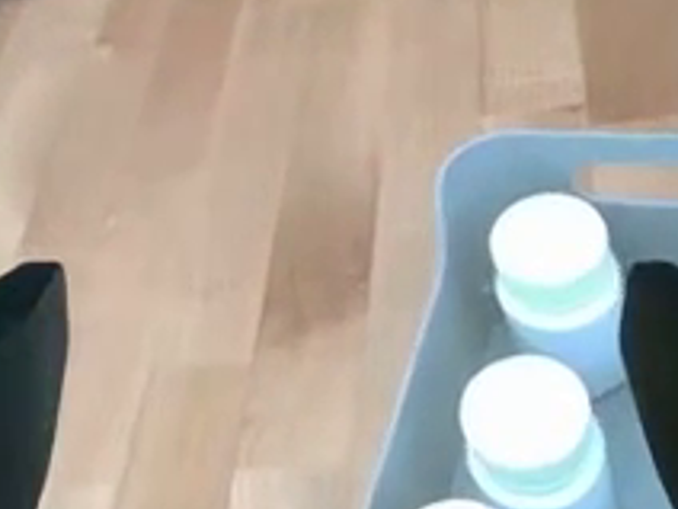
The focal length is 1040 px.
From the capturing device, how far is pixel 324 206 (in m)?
0.480

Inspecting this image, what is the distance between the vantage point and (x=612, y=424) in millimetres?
370

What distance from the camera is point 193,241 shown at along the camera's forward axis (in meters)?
0.490

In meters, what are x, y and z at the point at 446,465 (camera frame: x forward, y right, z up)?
(0.361, 0.035, -0.069)

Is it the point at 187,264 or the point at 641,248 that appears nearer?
the point at 641,248

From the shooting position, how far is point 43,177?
55.2 centimetres

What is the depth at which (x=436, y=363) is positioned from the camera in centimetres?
35.7

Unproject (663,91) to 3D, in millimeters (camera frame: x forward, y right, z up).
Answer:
(464, 142, 73)

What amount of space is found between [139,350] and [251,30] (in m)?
0.212

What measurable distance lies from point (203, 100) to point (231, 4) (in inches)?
3.15

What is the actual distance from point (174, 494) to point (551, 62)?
0.262 metres

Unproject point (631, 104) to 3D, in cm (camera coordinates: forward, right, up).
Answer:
(46.5, 12.8, 6.8)

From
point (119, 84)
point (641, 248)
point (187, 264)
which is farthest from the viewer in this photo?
point (119, 84)

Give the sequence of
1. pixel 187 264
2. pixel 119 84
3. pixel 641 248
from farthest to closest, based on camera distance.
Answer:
pixel 119 84 > pixel 187 264 > pixel 641 248

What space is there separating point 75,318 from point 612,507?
0.842 ft

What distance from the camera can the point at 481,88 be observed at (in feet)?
1.638

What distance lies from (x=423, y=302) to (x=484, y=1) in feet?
0.619

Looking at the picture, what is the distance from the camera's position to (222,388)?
433mm

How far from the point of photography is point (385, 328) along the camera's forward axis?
16.91 inches

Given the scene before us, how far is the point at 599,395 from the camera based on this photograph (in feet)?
1.218

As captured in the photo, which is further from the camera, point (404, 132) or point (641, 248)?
point (404, 132)

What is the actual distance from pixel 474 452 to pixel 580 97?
221 mm
